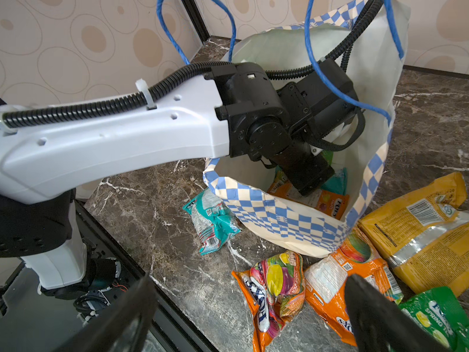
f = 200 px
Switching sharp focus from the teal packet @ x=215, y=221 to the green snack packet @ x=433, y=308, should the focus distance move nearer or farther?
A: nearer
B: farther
A

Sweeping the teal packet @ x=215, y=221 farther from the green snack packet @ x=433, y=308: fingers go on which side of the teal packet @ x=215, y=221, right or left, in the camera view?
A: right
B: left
A

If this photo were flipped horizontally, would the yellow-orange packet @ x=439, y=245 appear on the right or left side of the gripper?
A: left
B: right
A

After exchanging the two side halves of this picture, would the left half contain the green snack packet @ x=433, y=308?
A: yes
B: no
A

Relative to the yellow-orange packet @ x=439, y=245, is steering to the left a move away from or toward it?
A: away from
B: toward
A

